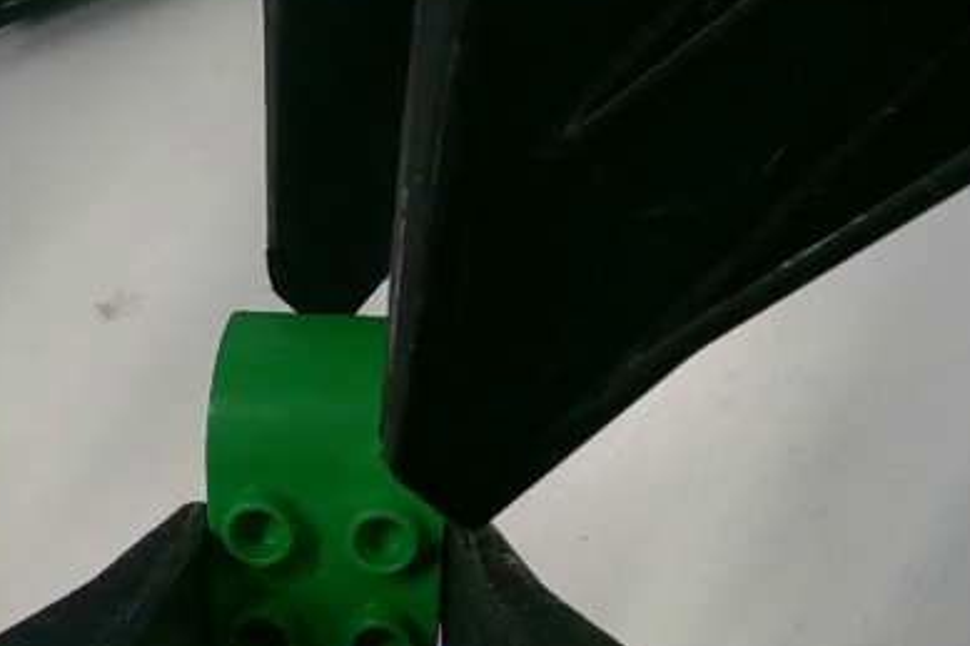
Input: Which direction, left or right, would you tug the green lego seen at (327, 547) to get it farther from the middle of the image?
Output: left
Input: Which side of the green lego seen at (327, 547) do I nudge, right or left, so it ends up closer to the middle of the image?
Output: left
